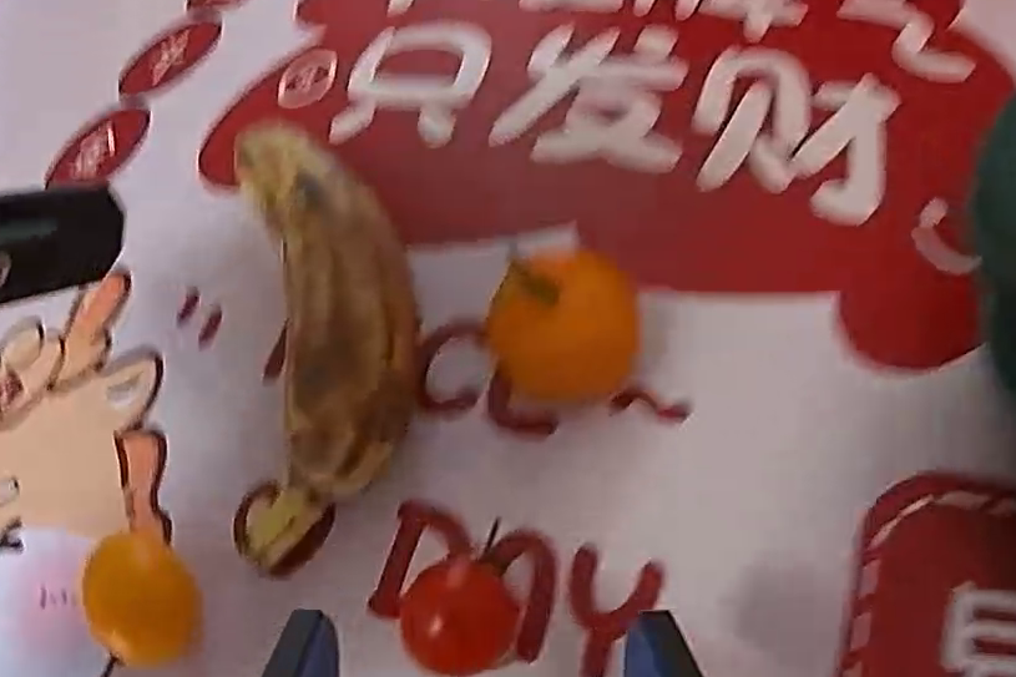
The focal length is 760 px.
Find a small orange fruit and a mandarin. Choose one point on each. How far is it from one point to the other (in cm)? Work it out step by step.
Small orange fruit: pixel (142, 599), depth ≈ 17.5 cm
Mandarin: pixel (562, 324), depth ≈ 17.8 cm
Offset in the image plane ≈ 12.4 cm
Depth offset = 17.8 - 17.5 = 0.3 cm
Distance = √(offset in the image plane² + depth offset²) = √(12.4² + 0.3²) = 12.4 cm
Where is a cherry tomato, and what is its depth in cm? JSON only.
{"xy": [456, 615], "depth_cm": 16.3}
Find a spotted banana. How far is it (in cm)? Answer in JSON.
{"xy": [342, 322], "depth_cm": 18.9}
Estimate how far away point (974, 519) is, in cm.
16.7
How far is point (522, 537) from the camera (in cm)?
19.0
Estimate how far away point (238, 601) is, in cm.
19.6
